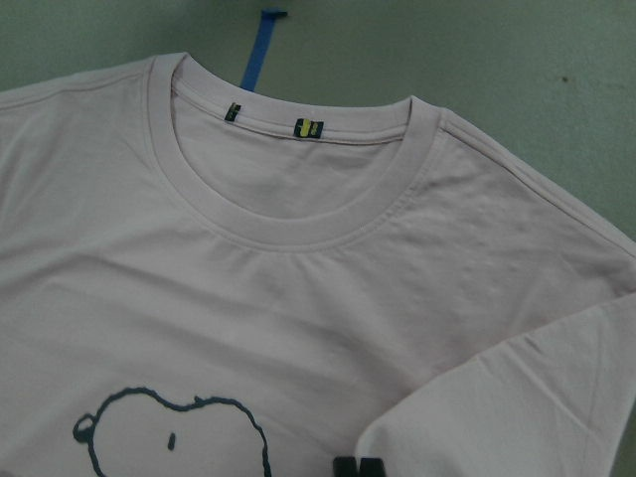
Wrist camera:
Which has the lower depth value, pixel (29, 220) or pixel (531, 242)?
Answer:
Pixel (531, 242)
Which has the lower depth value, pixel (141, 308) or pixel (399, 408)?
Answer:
Pixel (399, 408)
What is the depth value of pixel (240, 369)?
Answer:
25.2 centimetres
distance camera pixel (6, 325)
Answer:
28.0 centimetres
